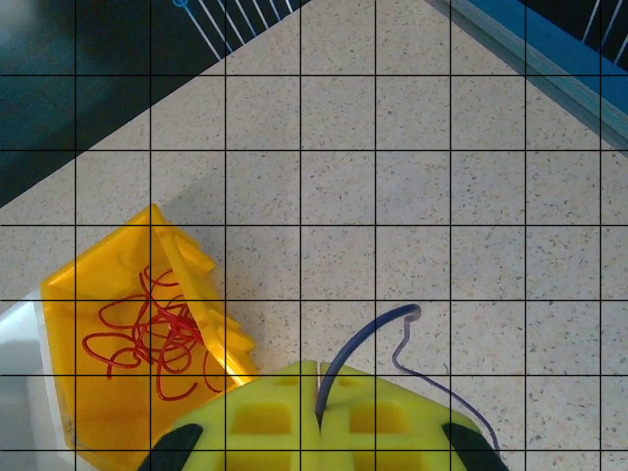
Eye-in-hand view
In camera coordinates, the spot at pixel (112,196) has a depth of 45.6 centimeters.
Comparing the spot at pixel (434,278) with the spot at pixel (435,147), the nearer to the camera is the spot at pixel (434,278).
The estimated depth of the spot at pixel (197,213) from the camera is 40.2 centimeters.
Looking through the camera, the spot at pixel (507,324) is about 26.9 centimeters away.
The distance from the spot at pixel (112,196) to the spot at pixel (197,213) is 13.3 centimeters.
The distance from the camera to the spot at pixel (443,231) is 31.1 centimeters.
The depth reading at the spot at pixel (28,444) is 34.5 centimeters.
